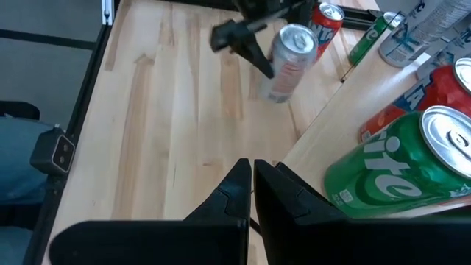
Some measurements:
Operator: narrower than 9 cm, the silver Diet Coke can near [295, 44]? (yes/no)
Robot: yes
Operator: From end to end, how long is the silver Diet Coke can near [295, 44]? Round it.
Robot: 13 cm
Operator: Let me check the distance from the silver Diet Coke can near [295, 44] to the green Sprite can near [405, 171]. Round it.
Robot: 21 cm
